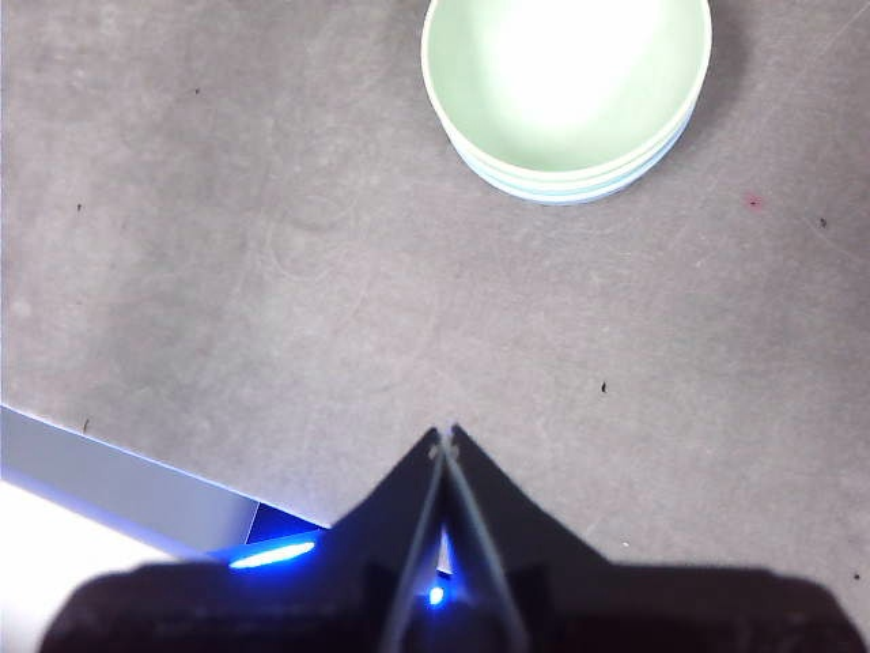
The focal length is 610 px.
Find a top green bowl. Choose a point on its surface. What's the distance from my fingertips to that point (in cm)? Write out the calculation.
Where the fingertips would meet: pixel (445, 442), depth ~ 13.4 cm
Top green bowl: pixel (548, 89), depth ~ 37.8 cm
Ahead = object depth - fingertip depth = 37.8 - 13.4 = 24.4 cm
Right of the fingertips ~ 6.3 cm
Down from the fingertips ~ -17.0 cm
Distance = sqrt(ahead**2 + right**2 + down**2) = sqrt(24.4**2 + 6.3**2 + (-17.0)**2) = 30.4 cm
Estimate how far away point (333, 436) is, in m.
0.388
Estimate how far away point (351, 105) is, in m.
0.411
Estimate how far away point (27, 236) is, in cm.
45.8
